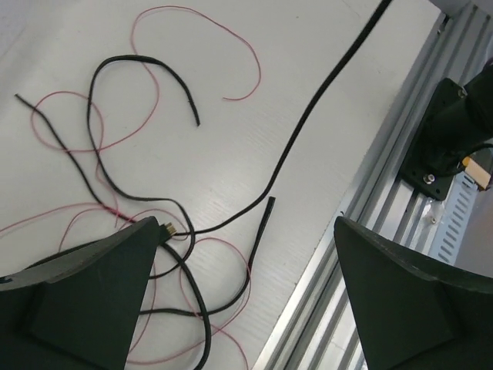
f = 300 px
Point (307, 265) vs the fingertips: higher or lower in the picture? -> lower
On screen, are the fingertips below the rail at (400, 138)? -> yes
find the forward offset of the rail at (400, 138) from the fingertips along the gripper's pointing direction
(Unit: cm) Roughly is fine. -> 24 centimetres
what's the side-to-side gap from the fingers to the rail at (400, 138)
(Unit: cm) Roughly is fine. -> 21 centimetres right
